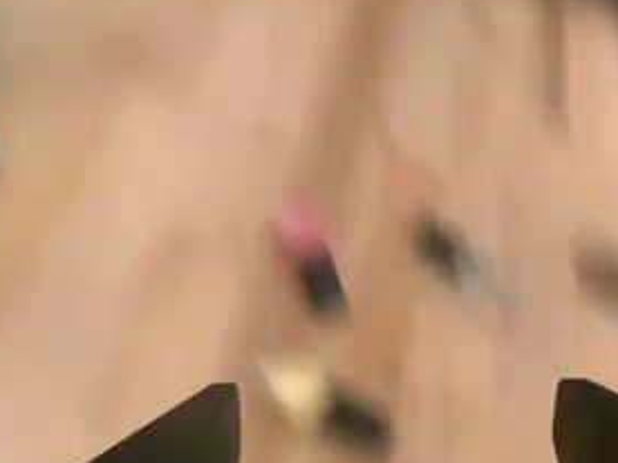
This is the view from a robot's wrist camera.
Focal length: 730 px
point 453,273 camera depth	37.3cm
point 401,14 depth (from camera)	50.9cm
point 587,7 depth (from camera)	59.4cm
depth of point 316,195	38.1cm
